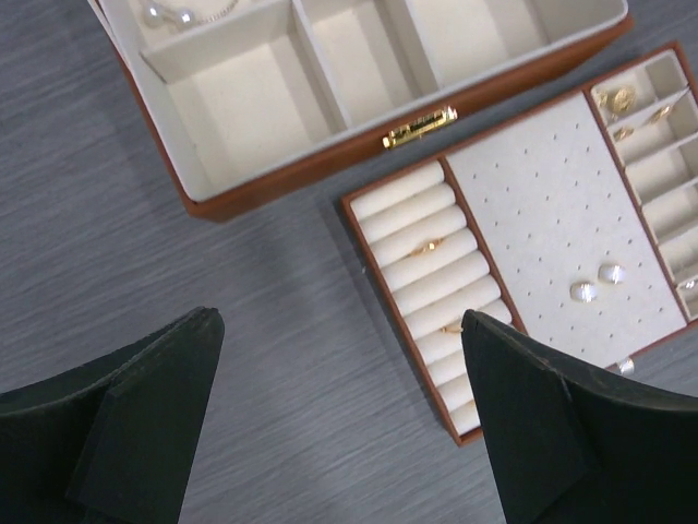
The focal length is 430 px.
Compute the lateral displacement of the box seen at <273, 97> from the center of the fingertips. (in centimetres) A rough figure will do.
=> 4 centimetres left
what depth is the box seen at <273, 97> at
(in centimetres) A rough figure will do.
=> 25 centimetres
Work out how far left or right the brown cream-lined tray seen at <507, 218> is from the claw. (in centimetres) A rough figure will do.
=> 9 centimetres right
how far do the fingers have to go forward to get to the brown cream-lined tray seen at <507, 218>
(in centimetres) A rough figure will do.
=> 9 centimetres
